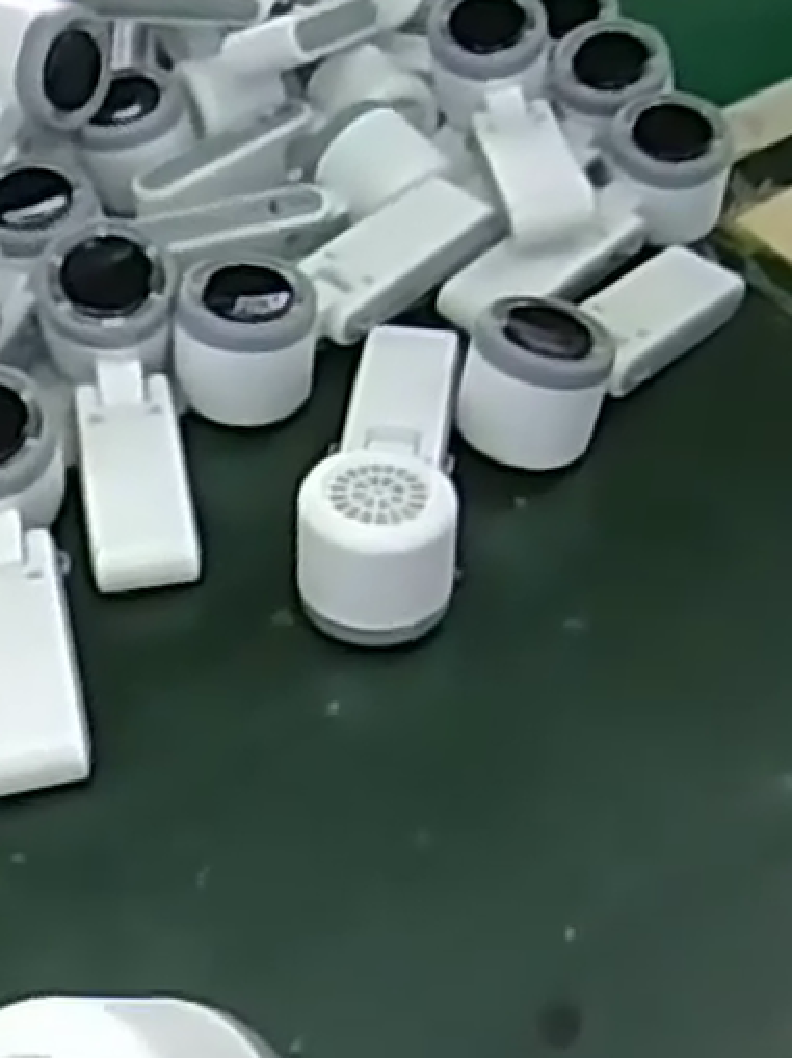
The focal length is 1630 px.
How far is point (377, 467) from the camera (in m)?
0.616
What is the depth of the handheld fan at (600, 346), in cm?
70.0
